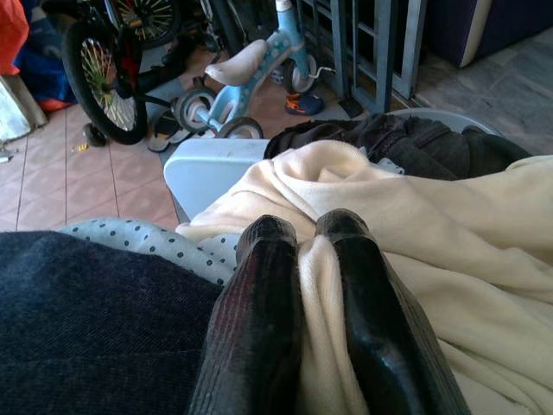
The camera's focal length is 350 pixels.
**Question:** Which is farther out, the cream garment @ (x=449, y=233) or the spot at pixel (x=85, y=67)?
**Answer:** spot at pixel (x=85, y=67)

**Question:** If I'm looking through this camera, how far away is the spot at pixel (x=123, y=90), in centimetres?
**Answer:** 126.2

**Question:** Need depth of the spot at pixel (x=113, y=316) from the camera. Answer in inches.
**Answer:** 3.9

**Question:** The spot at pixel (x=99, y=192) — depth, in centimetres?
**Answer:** 126.2

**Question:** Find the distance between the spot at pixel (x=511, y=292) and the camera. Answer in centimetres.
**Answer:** 10.0

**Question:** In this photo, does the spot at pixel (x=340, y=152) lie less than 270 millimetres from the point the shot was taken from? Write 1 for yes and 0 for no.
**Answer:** 1

